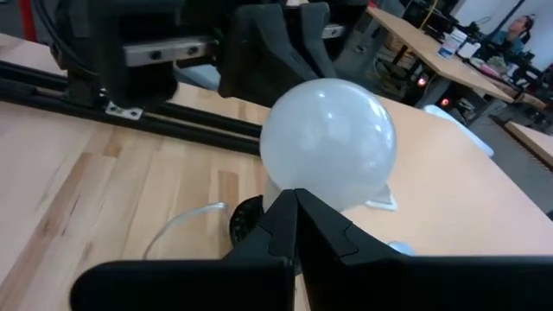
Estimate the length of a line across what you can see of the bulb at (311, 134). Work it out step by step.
True size ≈ 5.8 cm
Endpoints: (268, 118), (392, 164)
Size in pixels = √((392 − 268)² + (164 − 118)²) = 132 px
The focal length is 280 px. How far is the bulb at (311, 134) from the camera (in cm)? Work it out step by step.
Depth = focal length × true size / size in pixels = 280 × 5.8 / 132 = 12.3 cm
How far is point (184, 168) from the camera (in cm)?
43.8
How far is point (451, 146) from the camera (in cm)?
92.3
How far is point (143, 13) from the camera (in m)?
0.121
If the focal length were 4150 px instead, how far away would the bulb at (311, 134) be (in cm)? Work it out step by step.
Depth = focal length × true size / size in pixels = 4150 × 5.8 / 132 = 182.3 cm
